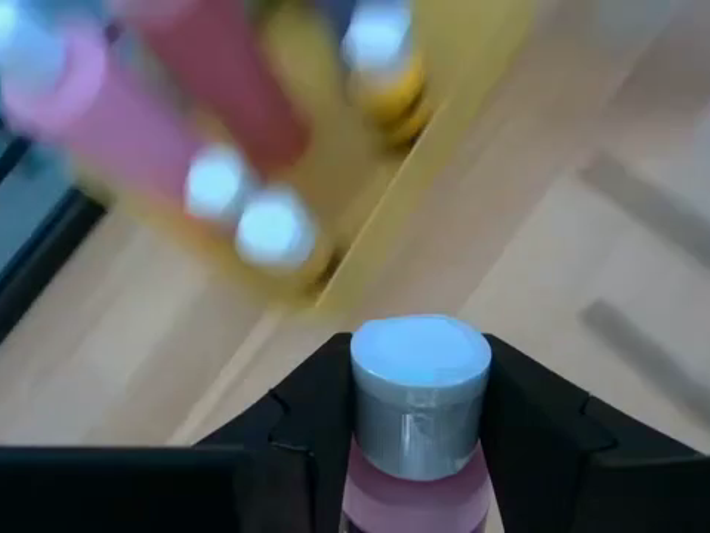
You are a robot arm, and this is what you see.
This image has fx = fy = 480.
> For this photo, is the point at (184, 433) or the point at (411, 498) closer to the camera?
the point at (411, 498)
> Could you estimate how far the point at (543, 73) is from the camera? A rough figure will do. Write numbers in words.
eleven inches
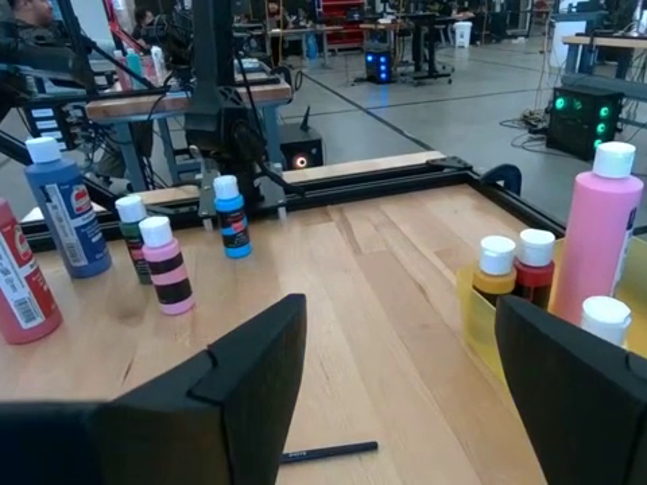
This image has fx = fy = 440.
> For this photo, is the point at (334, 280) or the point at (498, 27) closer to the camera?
the point at (334, 280)
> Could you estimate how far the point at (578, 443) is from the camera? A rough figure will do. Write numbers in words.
three inches
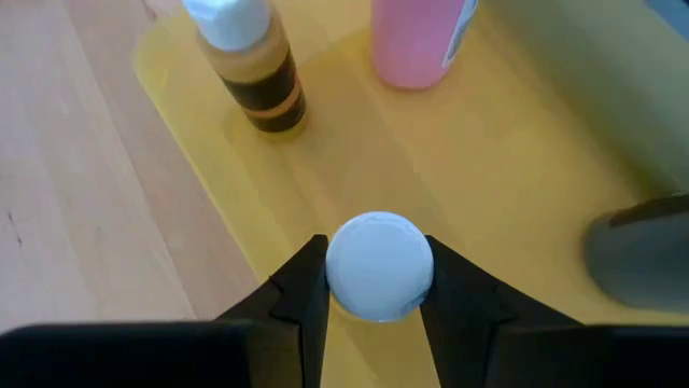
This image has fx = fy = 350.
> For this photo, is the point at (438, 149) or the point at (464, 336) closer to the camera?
the point at (464, 336)
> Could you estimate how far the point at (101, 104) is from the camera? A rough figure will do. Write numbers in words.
nine inches
